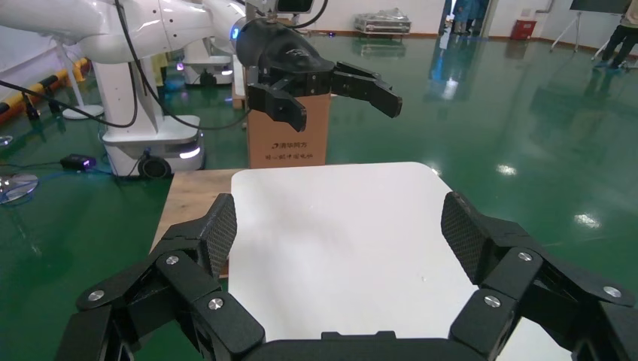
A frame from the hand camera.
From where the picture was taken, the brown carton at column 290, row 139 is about 1.88 m away.
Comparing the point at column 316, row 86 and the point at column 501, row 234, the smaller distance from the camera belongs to the point at column 501, row 234.
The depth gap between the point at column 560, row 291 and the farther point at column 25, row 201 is 2.24 m.
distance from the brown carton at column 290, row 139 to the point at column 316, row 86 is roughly 1.50 m
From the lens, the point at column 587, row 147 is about 3.11 m away.
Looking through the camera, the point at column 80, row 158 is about 2.76 m away.
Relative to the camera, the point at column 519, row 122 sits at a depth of 3.60 m.
